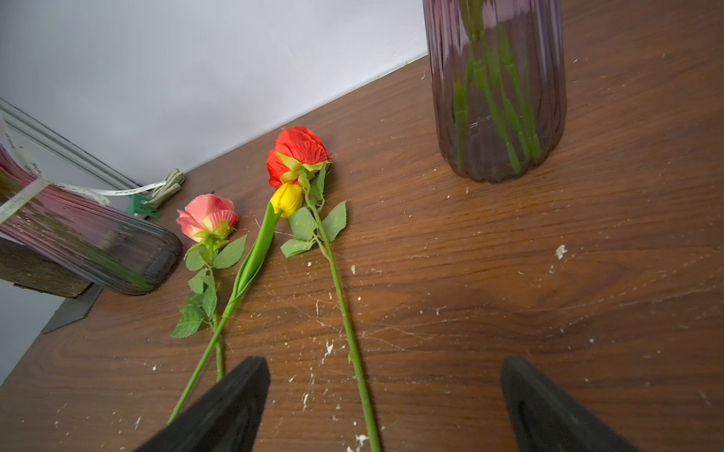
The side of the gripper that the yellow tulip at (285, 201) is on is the left.
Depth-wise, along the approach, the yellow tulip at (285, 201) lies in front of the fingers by 23 centimeters.
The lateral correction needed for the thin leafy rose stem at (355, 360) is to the left.
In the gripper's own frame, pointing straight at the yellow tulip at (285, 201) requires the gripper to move down.
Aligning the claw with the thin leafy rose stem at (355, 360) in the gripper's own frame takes 1 centimeter to the left and 9 centimeters down.
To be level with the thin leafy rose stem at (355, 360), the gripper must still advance 7 centimeters.
